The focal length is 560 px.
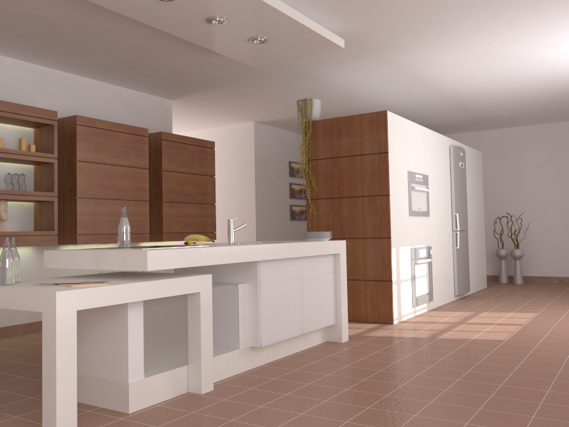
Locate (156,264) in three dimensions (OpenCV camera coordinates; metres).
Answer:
(-0.63, 0.25, 2.78)

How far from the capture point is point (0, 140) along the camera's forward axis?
4.64 m

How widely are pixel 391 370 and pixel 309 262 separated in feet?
3.24

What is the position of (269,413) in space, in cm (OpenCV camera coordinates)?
(-7, 96, 273)

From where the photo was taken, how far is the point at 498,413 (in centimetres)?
266

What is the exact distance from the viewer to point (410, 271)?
567 centimetres

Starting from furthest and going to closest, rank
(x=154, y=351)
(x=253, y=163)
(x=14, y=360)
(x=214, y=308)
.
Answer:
(x=253, y=163)
(x=14, y=360)
(x=214, y=308)
(x=154, y=351)

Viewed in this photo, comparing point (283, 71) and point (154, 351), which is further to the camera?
point (283, 71)

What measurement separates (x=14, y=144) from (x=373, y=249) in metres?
3.40

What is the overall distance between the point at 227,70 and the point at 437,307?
343cm

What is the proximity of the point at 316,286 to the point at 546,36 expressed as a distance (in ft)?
9.64

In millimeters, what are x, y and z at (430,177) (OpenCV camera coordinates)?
(1628, -398, 6308)

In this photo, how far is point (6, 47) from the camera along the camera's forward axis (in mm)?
4783

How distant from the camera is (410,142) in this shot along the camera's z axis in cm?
581

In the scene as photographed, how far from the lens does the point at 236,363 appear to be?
11.5 feet

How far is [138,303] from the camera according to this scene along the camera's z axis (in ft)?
9.35

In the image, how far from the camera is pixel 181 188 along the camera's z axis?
6.36m

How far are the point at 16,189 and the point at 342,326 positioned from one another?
2.98m

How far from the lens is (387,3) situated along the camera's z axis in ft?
13.2

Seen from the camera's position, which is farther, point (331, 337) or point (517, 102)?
point (517, 102)

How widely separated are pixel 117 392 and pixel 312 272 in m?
1.75

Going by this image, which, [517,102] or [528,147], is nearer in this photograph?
[517,102]

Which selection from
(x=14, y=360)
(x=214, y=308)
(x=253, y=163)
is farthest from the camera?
(x=253, y=163)
